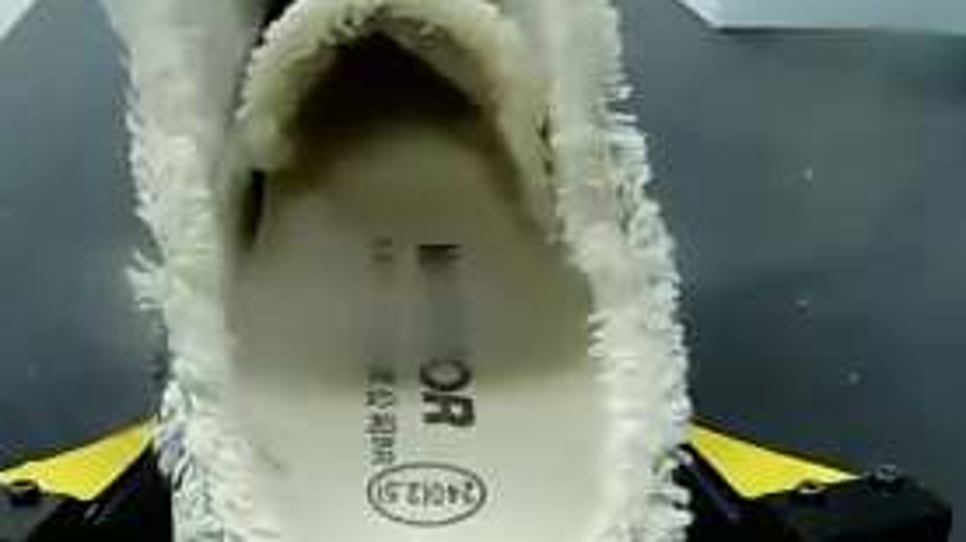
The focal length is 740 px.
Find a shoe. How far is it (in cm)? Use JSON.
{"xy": [407, 277], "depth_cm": 13.9}
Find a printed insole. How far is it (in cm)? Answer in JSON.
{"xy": [414, 389], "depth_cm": 11.7}
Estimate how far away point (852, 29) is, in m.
0.351
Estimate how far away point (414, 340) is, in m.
0.127
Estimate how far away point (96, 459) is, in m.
0.088
